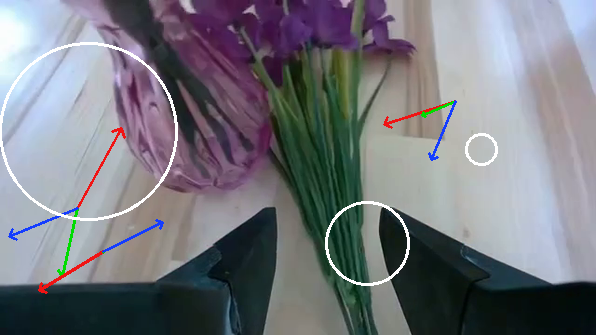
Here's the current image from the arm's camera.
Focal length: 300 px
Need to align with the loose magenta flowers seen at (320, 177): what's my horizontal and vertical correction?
1mm to the left, 2mm up
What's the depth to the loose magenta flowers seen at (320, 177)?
147mm
